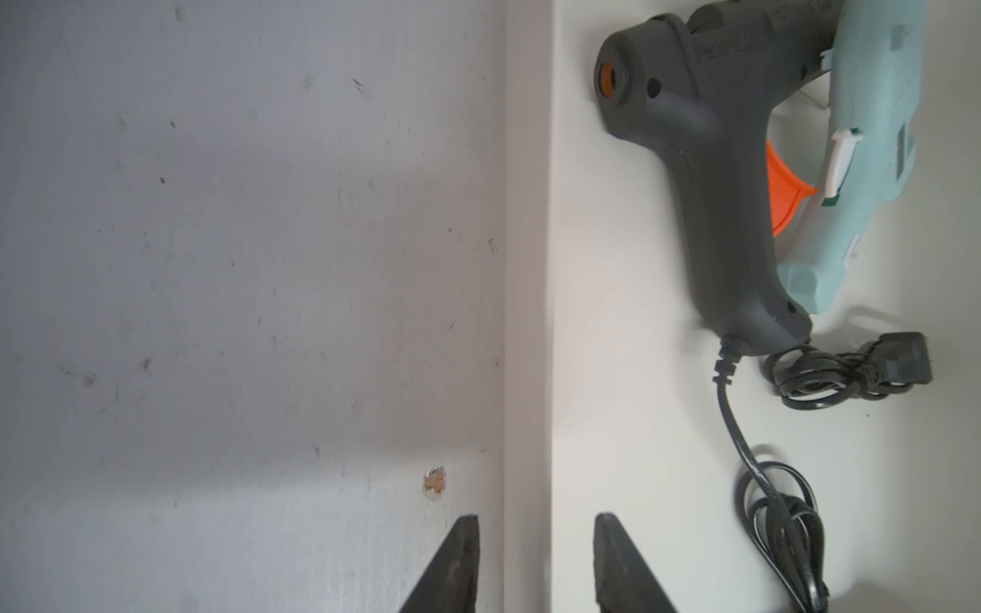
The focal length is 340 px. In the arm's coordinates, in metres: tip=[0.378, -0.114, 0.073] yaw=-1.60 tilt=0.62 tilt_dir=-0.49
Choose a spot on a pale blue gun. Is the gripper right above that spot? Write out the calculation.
Pale blue gun: pixel (877, 56)
Going straight down, the gripper lands at: (467, 453)
Gap right in the picture ≈ 0.160 m
Gap up in the picture ≈ 0.153 m
Picture right, in the arm's axes = (cos(yaw), sin(yaw)) = (cos(-1.60), sin(-1.60)) = (-0.029, -1.000)
Picture up, in the arm's axes = (-sin(yaw), cos(yaw)) = (1.000, -0.029)
Move = gap right * picture right + gap up * picture up = 0.160 * (-0.029, -1.000) + 0.153 * (1.000, -0.029) = (0.148, -0.164) m
Goal = tip + move = (0.378, -0.114) + (0.148, -0.164) = (0.526, -0.278) m
Distance to move = sqrt(0.148^2 + (-0.164)^2) = 0.221 m
Lined up (within 0.02 m)? 0.221 >= 0.02, so no
